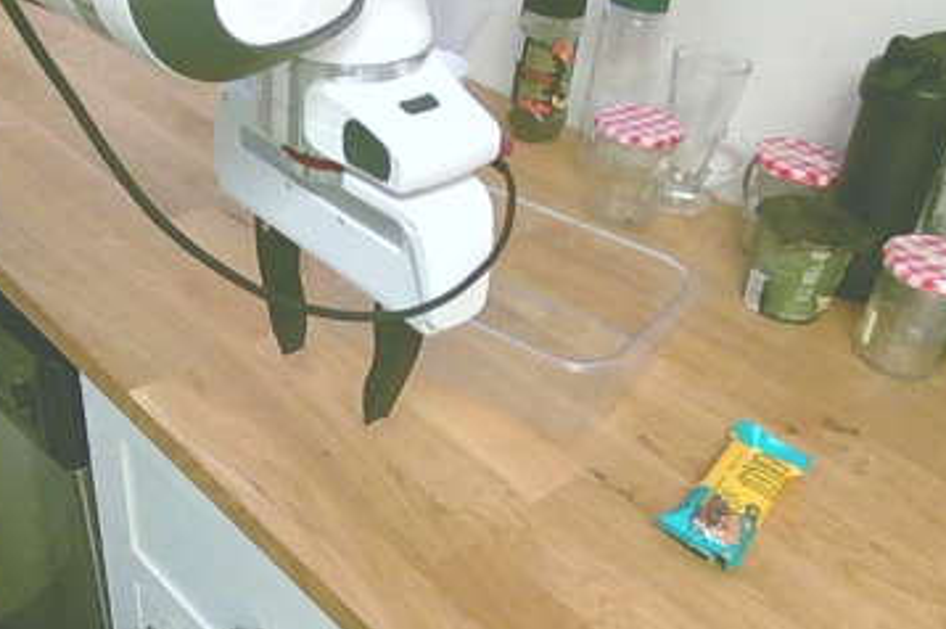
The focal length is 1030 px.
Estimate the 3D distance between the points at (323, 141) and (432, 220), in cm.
6.5
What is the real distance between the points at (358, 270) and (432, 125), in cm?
9.7
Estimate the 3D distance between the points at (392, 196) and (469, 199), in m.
0.038
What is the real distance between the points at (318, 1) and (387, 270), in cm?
15.1
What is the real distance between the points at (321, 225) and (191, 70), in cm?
15.8
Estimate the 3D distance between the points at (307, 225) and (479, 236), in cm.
11.0
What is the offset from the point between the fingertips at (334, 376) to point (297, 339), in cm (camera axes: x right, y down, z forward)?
-2.5, -2.4, 1.9
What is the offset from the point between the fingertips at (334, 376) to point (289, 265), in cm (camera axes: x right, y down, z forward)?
-2.5, -6.7, -2.0
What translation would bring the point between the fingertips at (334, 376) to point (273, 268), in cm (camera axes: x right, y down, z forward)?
-3.5, -6.5, -1.7
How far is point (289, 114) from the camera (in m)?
0.496
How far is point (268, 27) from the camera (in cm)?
40.2
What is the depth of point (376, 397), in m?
0.595
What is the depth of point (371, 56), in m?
0.474
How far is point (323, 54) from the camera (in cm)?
47.1
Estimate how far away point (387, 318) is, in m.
0.556
